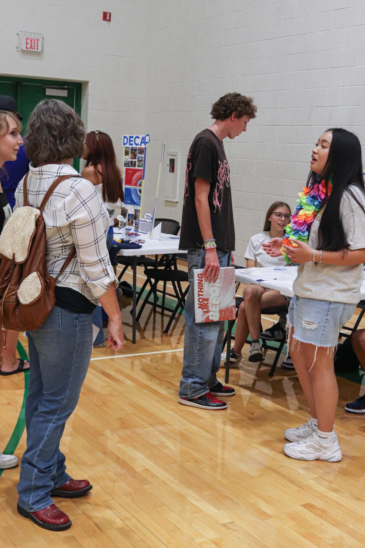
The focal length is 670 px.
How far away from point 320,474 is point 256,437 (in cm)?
44

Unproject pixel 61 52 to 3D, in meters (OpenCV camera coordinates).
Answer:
(-1.69, -3.10, 9.25)

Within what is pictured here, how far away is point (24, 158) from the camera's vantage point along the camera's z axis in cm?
396

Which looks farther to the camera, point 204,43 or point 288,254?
point 204,43

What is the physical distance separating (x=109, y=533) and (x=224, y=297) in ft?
5.08

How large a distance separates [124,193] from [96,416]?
2.84 meters

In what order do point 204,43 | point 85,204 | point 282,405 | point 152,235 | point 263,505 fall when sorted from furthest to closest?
point 204,43, point 152,235, point 282,405, point 263,505, point 85,204

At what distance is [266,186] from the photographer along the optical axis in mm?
7665

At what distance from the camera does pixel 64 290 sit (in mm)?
2264

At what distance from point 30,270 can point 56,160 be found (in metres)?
0.39

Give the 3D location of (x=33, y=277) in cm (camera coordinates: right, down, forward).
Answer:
(-49, 1, 218)

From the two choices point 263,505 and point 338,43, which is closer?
point 263,505

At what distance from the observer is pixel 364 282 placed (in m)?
4.21

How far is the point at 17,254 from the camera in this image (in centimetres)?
220

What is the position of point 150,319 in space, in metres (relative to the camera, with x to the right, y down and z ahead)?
(-0.27, 0.39, 5.75)

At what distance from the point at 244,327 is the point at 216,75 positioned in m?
4.90

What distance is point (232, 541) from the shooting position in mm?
2456

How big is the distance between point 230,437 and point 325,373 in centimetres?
62

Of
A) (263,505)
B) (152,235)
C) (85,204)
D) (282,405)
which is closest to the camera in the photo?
(85,204)

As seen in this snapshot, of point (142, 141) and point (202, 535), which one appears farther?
point (142, 141)

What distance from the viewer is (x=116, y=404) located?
3760mm

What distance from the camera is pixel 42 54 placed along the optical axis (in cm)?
911

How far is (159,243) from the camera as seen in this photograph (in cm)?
536
